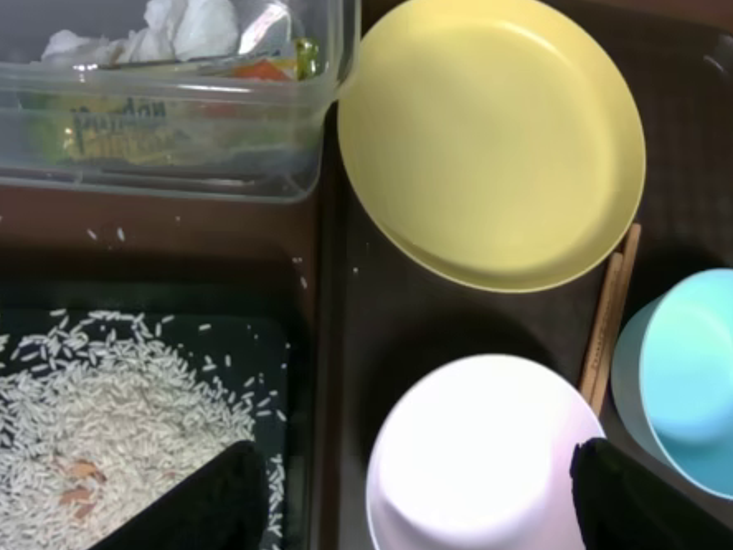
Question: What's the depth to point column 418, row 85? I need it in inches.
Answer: About 12.3 in

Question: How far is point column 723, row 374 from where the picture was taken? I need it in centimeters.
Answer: About 30.5 cm

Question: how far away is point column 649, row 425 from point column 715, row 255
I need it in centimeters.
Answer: About 14.5 cm

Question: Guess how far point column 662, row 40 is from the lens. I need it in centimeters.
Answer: About 34.9 cm

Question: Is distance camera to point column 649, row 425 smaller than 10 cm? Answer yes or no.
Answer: No

